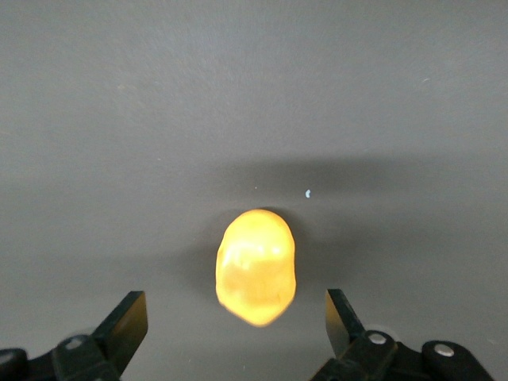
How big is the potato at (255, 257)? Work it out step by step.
Real span ≈ 8.7 cm
Edge pixels: (255, 209), (255, 325)
Span in pixels = 325 - 209 = 116 px
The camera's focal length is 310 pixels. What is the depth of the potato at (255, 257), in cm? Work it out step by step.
Distance from the camera = focal length × real span / span in pixels = 310 × 8.7 / 116 = 23.2 cm
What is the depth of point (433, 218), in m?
0.254
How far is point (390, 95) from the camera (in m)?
0.231
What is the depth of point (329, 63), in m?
0.226
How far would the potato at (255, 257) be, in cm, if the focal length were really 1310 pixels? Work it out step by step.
Distance from the camera = focal length × real span / span in pixels = 1310 × 8.7 / 116 = 98.2 cm
